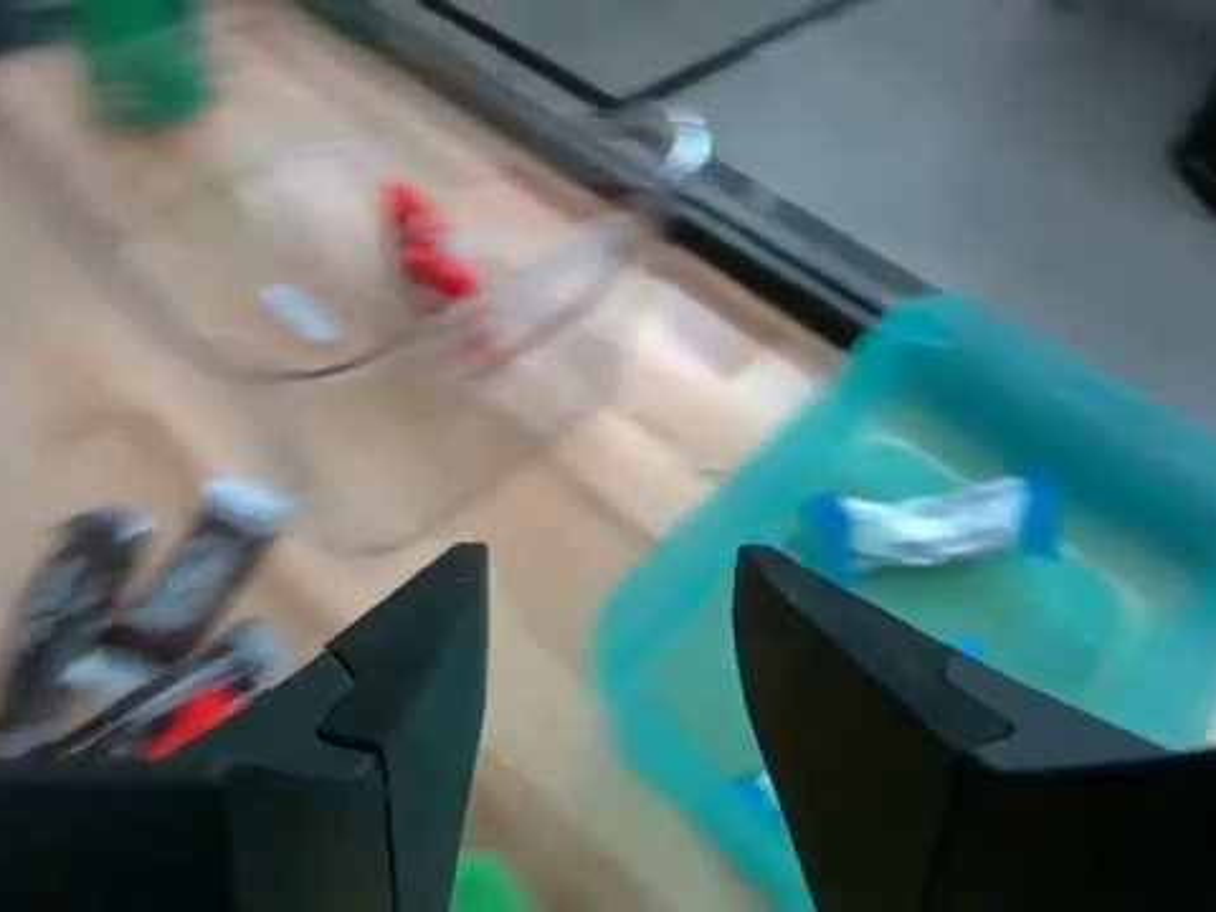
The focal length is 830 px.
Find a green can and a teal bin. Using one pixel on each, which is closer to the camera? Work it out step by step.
Green can: pixel (148, 102), depth ≈ 41.5 cm
Teal bin: pixel (1123, 621), depth ≈ 27.7 cm
Depths: 27.7 < 41.5
Closer to the camera: teal bin
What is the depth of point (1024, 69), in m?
2.18
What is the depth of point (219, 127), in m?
0.44
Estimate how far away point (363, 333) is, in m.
0.35
